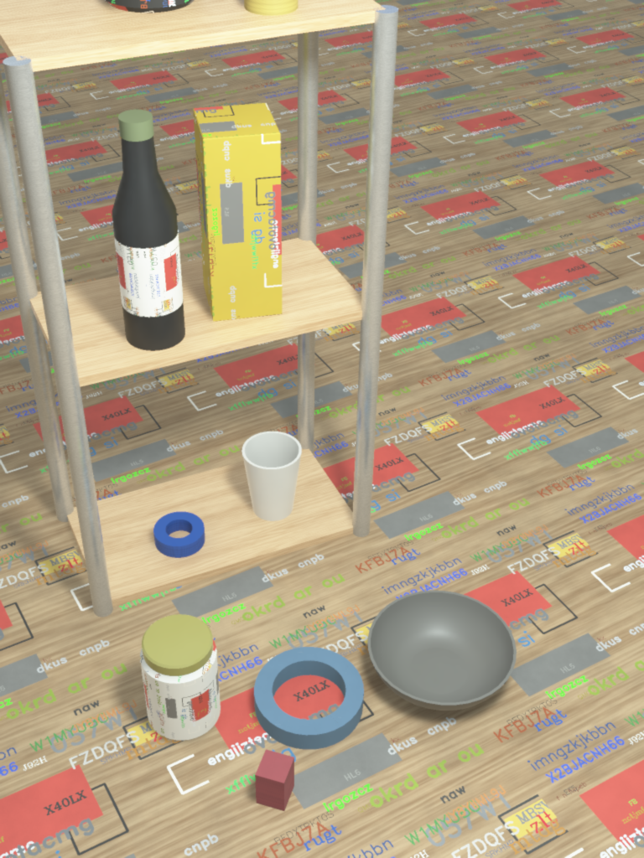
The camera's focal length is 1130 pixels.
i need the depth for the point at (278, 109)
[A] 753cm
[B] 423cm
[C] 134cm
[D] 238cm
-> [D]
Which object has the greater depth, the cup near (272, 482) or the bottle near (147, 242)?
[A] the bottle
[B] the cup
-> [B]
Is the bowl near (441, 649) less than 200cm out from the lens?
[A] No
[B] Yes
-> [B]
How far back from the lens is the point at (430, 771)?
[A] 53cm
[B] 112cm
-> [B]
Please report the distance between the lens and the point at (168, 219).
[A] 204cm
[B] 54cm
[C] 398cm
[D] 105cm
-> [D]
Along the viewing direction, how far away is the point at (596, 133)?
[A] 70cm
[B] 127cm
[C] 39cm
[D] 231cm
-> [D]
The point at (322, 659) is how far from the camera?
[A] 258cm
[B] 120cm
-> [B]
